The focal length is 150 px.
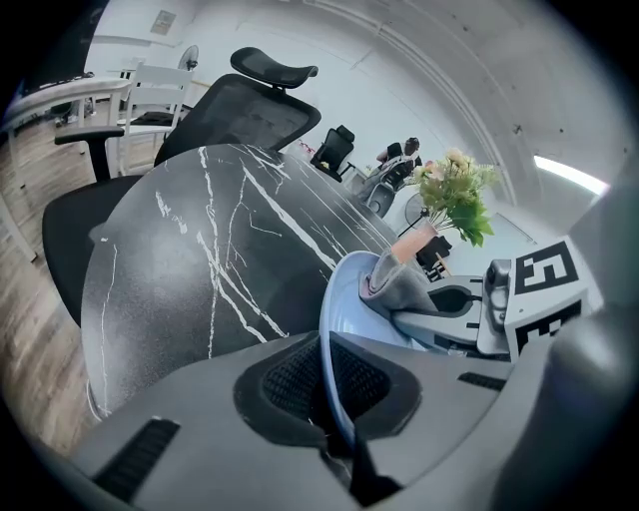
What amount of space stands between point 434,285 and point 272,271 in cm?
19.7

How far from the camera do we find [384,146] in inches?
82.91

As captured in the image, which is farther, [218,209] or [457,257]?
[457,257]

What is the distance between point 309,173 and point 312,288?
1.239 feet

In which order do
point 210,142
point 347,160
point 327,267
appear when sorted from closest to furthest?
point 327,267 < point 210,142 < point 347,160

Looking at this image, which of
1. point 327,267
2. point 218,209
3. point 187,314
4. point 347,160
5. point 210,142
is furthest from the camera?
point 347,160

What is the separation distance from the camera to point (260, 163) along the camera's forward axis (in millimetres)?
256

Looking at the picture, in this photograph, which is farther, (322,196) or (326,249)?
(322,196)

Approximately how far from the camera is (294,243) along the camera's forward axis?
17.2cm

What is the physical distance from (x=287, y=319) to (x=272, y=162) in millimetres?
330

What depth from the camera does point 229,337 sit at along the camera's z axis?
0.079 metres

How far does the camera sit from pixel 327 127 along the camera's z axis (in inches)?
81.47

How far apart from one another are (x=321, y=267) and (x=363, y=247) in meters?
0.150

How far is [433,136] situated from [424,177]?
2966 mm

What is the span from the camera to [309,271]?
0.519 feet

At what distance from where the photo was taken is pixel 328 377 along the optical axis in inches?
3.42

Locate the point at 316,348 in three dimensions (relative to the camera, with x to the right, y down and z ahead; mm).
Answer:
(-1, 63, 94)

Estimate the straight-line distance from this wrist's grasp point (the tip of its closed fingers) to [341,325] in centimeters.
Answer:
3.1

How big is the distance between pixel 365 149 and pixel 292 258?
288.0cm

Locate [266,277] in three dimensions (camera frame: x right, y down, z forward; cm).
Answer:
(-4.4, 1.7, 12.3)

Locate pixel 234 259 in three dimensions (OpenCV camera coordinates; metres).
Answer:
(-0.069, 0.002, 0.114)

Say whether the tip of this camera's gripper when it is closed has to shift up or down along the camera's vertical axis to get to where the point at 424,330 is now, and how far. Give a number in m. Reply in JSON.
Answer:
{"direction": "down", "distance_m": 0.022}

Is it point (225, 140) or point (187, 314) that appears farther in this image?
point (225, 140)

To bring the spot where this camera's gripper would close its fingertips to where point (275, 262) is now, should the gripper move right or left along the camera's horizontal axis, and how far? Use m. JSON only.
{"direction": "left", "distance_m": 0.049}

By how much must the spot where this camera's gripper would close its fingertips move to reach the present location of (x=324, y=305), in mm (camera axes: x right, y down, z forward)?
(-3, -17, 1)

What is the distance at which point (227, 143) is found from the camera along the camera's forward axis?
0.401 meters

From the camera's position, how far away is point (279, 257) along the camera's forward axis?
14.5 cm
